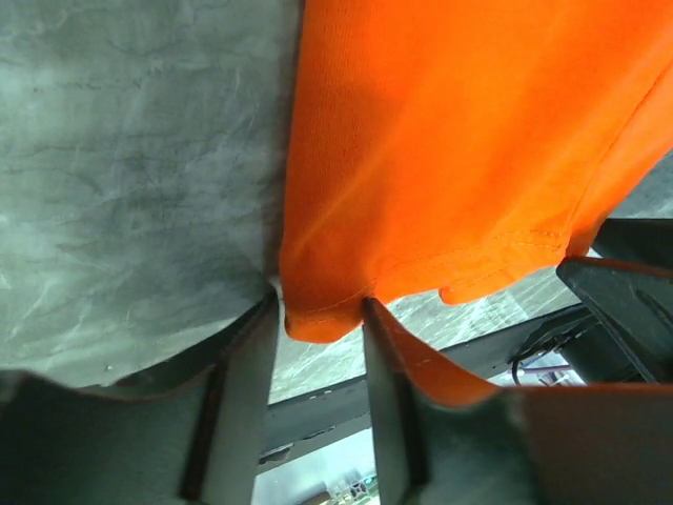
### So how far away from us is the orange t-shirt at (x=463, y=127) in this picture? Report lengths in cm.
12 cm

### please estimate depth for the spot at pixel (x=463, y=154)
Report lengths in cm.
13 cm

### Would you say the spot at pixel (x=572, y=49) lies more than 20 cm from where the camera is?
no

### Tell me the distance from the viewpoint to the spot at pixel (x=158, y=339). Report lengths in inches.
5 in

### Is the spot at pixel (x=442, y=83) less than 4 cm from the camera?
no

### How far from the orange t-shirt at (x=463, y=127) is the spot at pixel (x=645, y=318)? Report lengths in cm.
14 cm

